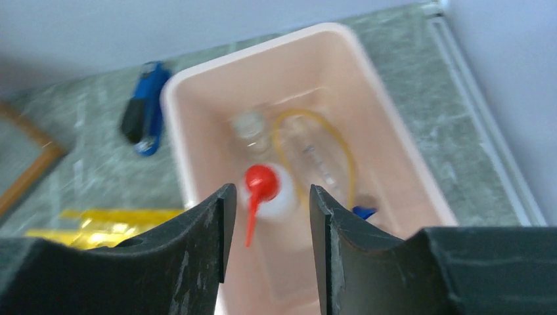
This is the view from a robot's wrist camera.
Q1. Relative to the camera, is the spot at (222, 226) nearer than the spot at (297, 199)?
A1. yes

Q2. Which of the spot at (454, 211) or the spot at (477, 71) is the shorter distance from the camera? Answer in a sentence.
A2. Of the spot at (477, 71) and the spot at (454, 211), the one nearer the lens is the spot at (454, 211).

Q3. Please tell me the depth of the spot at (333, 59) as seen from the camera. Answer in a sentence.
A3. In camera coordinates, the spot at (333, 59) has a depth of 34.1 centimeters.

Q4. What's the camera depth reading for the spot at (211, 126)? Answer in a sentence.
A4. The z-distance from the camera to the spot at (211, 126) is 37.1 centimeters.

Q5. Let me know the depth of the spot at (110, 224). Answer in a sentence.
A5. Looking through the camera, the spot at (110, 224) is about 39.5 centimeters away.

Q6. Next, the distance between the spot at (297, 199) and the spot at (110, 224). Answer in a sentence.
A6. The vector from the spot at (297, 199) to the spot at (110, 224) has a length of 26.4 centimeters.

